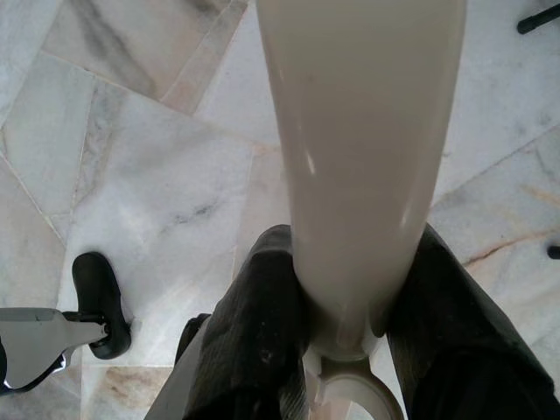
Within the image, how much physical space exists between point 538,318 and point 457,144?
36.1 centimetres

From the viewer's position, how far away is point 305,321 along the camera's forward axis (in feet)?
0.22

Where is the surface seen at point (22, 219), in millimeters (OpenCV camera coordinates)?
(-481, 25, 654)

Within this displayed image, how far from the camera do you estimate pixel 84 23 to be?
63.8 cm

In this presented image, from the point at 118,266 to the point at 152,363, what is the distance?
0.634 ft

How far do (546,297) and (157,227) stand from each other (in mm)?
734

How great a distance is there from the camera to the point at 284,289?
0.06 m

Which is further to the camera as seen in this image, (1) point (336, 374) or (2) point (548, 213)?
(2) point (548, 213)

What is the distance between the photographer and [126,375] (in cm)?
66.4

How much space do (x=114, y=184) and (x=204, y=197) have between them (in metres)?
0.17

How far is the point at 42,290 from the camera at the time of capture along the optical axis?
66.0 cm

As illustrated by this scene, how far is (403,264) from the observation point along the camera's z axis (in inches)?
2.43

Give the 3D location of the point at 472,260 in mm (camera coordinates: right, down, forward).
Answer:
(355, 101, 657)

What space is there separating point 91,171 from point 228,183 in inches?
10.01

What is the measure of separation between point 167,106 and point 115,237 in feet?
0.85

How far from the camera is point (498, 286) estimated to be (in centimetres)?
65.9

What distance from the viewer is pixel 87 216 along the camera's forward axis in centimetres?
65.1

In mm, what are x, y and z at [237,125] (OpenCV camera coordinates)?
(-79, -145, 639)

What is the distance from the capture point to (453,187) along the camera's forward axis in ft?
2.13

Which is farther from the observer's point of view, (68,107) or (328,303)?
(68,107)

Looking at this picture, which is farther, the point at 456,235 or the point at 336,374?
the point at 456,235
